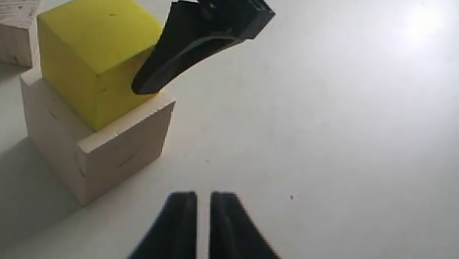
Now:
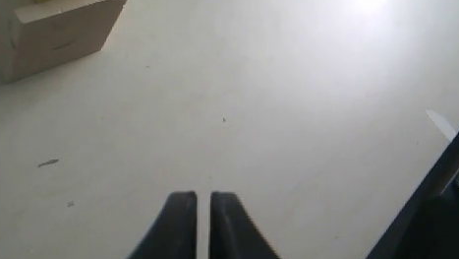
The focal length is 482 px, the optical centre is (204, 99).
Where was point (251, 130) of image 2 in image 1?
[321, 201]
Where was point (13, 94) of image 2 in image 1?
[90, 215]
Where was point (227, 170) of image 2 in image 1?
[306, 248]
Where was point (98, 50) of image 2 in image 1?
[158, 156]
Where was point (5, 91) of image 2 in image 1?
[82, 214]
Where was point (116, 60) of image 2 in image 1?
[176, 162]
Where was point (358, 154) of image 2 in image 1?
[441, 202]
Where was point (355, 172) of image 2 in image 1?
[443, 223]
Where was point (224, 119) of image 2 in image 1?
[292, 196]
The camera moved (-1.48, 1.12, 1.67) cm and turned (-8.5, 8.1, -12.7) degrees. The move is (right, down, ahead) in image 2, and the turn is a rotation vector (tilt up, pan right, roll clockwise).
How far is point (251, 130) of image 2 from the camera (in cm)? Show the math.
Match in image 1: (321, 201)
Lens distortion: small
With the camera's turn undone = (321, 201) rotated by (8.5, -8.1, 12.7) degrees = (233, 142)
Parallax in x = 233 - 251 = -18 px
Pixels from centre = 233 - 204 = 29 px
Depth = (focal length * move right - pixels from centre * move ahead) / parallax = (482 * (-1.48) - 29 * 1.67) / (-18) = (-713.36 - 48.43) / (-18) = -761.79 / (-18) = 42.3 cm
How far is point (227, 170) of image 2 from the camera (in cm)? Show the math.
Match in image 1: (306, 248)
Lens distortion: small
With the camera's turn undone = (306, 248) rotated by (8.5, -8.1, 12.7) degrees = (209, 182)
Parallax in x = 209 - 227 = -18 px
Pixels from centre = 209 - 204 = 5 px
Depth = (focal length * move right - pixels from centre * move ahead) / parallax = (482 * (-1.48) - 5 * 1.67) / (-18) = (-713.36 - 8.35) / (-18) = -721.71 / (-18) = 40.1 cm
